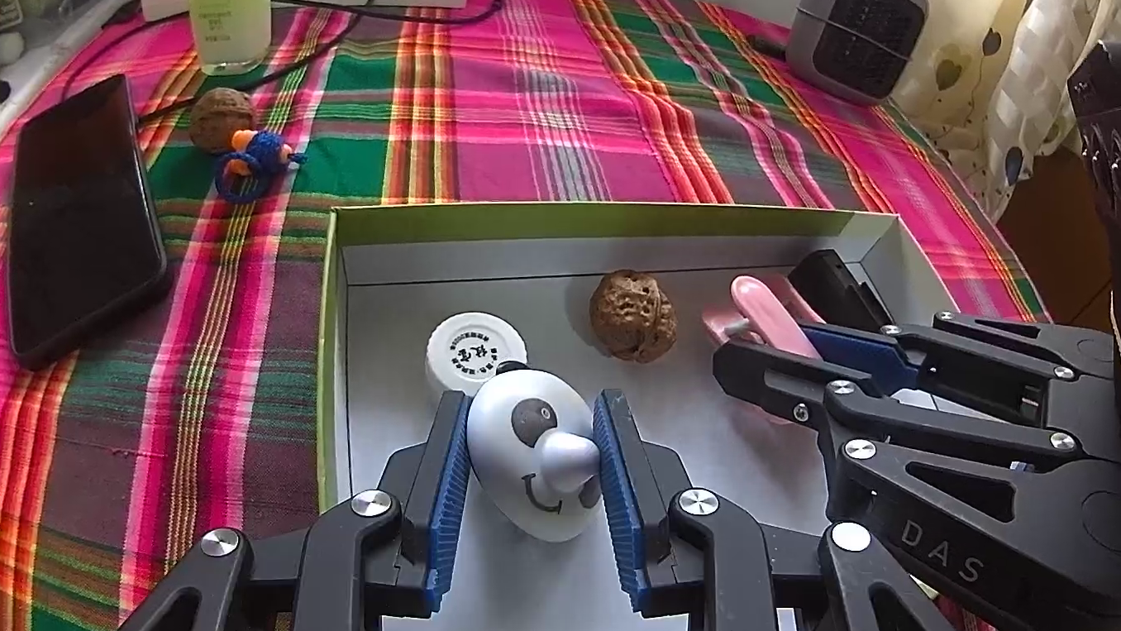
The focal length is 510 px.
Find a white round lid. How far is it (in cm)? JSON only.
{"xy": [476, 349], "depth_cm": 13.4}
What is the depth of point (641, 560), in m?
0.069
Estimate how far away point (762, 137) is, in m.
0.268
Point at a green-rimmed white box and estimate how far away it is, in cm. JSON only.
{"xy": [615, 215], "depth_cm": 15.8}
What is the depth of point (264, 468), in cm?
11.8
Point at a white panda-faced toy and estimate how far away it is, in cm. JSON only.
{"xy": [532, 463], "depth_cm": 10.5}
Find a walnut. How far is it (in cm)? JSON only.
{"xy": [633, 314], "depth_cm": 14.6}
